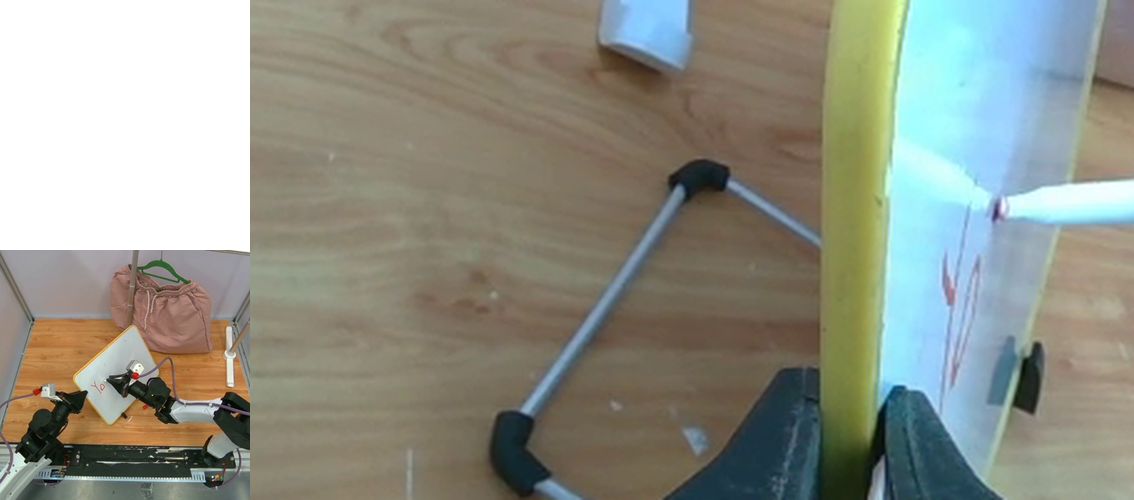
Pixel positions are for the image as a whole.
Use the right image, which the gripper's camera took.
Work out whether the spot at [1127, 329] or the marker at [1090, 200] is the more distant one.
The spot at [1127, 329] is farther.
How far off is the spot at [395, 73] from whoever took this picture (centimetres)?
That's 37.3cm.
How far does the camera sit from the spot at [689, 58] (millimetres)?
Approximately 454mm.
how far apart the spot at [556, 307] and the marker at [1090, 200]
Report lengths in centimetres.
About 19.6cm, straight-line.
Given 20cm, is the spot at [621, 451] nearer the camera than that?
no
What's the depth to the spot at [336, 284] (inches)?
The camera is 12.7in from the spot at [336, 284].
